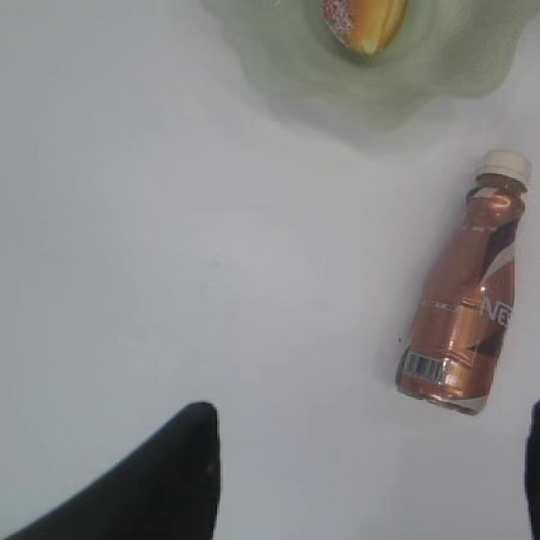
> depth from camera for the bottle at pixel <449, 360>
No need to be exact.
approx. 36 centimetres
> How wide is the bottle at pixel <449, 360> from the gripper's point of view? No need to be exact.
approx. 5 centimetres
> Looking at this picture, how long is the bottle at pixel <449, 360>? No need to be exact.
approx. 16 centimetres
